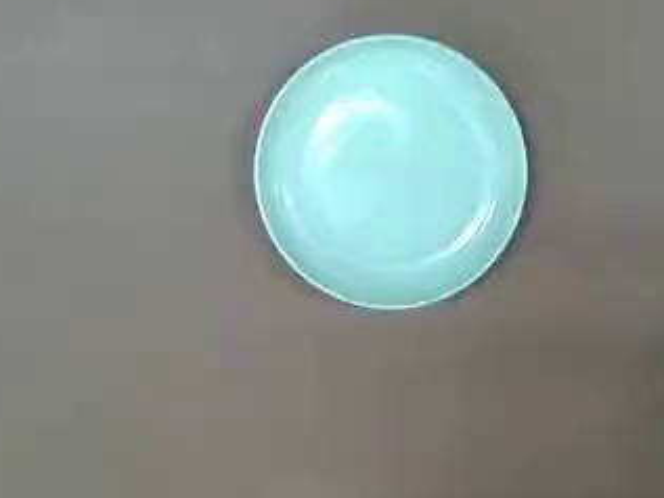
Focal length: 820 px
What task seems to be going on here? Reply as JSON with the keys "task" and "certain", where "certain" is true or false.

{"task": "unclear, perhaps picking up or placing something on a plate", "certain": false}

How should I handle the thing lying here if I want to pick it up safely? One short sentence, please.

Grip the plate gently but firmly by its rim and keep it level, as its glossy surface may be slippery.

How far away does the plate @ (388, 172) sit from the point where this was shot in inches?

about 24.1 inches

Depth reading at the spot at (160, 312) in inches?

about 25.7 inches

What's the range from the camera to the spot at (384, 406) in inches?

about 25.4 inches

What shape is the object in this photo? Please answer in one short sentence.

It is round, like a circle.

